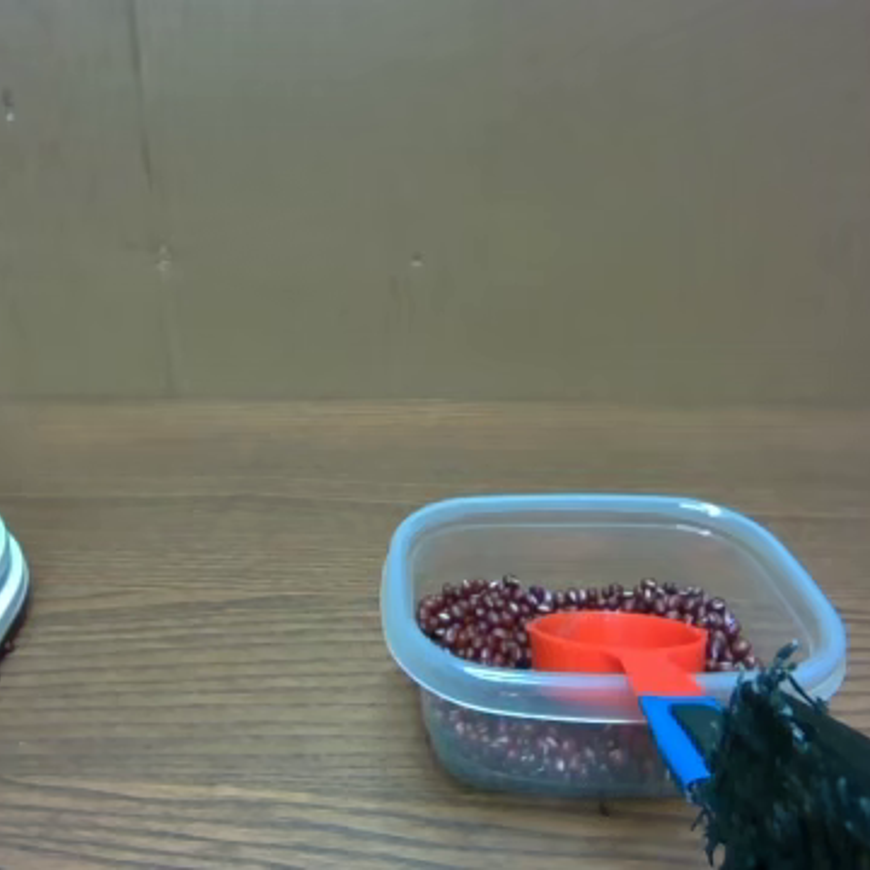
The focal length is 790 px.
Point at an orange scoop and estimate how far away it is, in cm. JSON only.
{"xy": [656, 665], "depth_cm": 25.1}
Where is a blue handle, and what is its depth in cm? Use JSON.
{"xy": [677, 750], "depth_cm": 19.6}
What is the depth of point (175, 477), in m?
0.526
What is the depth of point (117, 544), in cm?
45.5
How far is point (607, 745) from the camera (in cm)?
26.2
